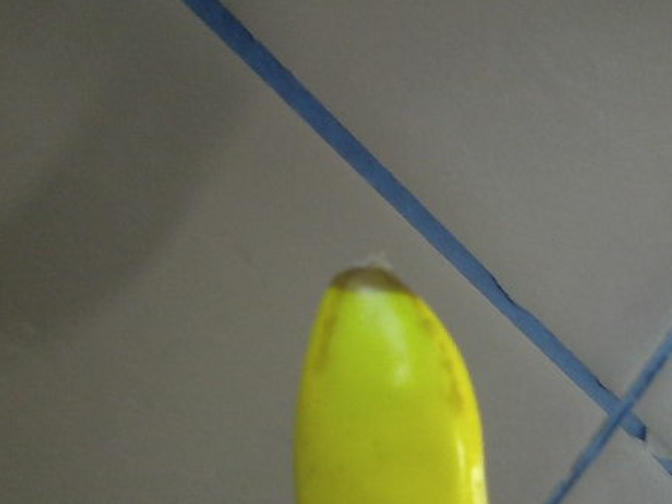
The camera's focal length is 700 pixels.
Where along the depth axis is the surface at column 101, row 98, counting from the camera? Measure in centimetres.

26.5 cm

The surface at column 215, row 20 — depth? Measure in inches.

10.8 in

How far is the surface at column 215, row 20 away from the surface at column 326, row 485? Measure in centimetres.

19.4 cm

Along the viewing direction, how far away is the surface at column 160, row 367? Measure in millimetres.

288 mm

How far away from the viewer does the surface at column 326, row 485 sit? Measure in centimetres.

14.6 cm

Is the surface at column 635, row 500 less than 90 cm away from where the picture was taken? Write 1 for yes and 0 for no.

1

